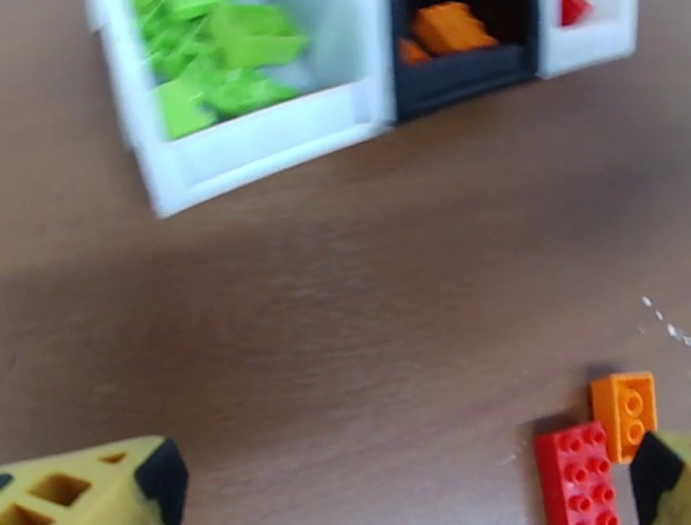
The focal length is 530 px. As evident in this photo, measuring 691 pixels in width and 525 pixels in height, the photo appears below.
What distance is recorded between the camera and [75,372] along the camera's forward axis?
0.662ft

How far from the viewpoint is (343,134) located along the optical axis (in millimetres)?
239

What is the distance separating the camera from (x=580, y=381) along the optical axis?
0.854ft

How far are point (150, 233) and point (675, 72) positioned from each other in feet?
1.562

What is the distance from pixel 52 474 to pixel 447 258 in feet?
0.732

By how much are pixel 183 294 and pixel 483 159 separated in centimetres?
18.5

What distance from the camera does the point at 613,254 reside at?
0.976 feet

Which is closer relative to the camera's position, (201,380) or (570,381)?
(201,380)

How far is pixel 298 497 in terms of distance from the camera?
0.682ft

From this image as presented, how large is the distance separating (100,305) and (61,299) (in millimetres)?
20

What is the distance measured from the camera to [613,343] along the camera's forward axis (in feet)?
0.899

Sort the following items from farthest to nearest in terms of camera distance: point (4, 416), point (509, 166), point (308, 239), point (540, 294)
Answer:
point (509, 166) > point (540, 294) > point (308, 239) > point (4, 416)

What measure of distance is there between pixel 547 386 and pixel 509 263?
0.232 feet

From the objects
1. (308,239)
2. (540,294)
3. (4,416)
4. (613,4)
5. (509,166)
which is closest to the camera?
(4,416)

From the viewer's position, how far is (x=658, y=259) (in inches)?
12.14

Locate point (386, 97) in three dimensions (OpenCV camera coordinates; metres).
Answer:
(0.019, -0.078, 0.239)

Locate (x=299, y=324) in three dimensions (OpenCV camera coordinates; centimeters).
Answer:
(-2.1, 2.8, 23.6)

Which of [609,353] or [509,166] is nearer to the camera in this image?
[609,353]

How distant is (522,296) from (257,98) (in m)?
0.175

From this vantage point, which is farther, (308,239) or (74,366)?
(308,239)

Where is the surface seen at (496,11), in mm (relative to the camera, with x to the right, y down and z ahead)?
(93, -158, 292)

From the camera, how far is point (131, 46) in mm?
175

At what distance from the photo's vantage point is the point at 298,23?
27.3cm
